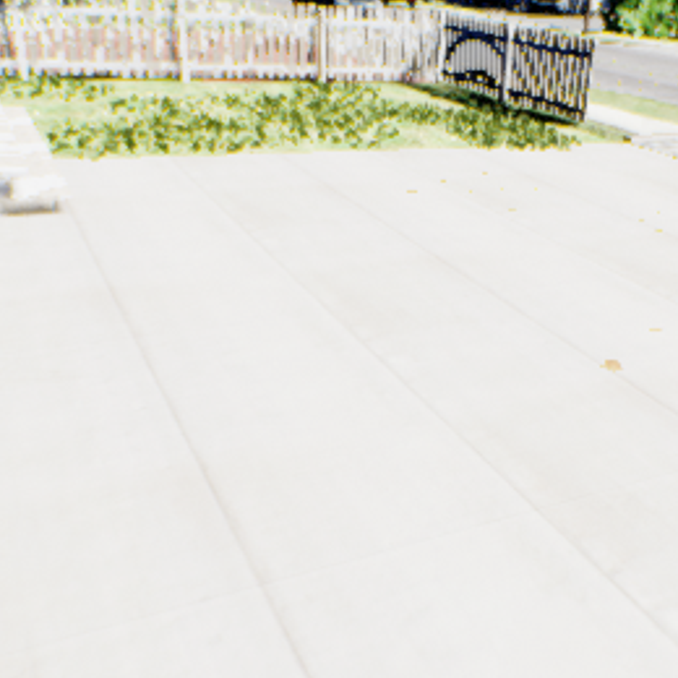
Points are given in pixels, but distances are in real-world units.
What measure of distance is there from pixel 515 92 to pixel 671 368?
10847mm

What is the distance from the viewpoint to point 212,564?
3.29 m

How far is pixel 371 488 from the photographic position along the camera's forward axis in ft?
12.3

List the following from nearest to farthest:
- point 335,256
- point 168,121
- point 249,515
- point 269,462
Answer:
point 249,515 < point 269,462 < point 335,256 < point 168,121

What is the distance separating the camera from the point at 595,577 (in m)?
3.14

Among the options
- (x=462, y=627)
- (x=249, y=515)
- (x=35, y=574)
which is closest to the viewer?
(x=462, y=627)

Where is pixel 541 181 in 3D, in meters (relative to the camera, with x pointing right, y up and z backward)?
(2.40, 1.81, -9.64)

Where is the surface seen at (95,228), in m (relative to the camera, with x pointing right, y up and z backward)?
(-1.92, 0.87, -7.39)

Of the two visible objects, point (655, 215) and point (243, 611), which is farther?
point (655, 215)

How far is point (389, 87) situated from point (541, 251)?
33.6 feet

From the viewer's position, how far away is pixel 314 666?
9.08 feet

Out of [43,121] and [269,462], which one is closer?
[269,462]

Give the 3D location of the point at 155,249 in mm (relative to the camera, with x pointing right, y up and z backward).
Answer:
(-1365, 666, -6921)

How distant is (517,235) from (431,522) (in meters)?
4.56

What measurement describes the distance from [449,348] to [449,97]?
11440 mm

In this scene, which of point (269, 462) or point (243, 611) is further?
point (269, 462)

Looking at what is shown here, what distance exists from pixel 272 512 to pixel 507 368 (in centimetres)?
194

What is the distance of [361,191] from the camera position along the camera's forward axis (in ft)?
29.1

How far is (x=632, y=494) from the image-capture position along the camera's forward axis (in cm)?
368

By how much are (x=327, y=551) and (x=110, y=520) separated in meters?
0.91

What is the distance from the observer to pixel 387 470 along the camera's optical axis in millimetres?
3897

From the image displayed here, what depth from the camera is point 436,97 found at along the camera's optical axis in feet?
51.1

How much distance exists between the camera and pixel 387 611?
3.00 metres
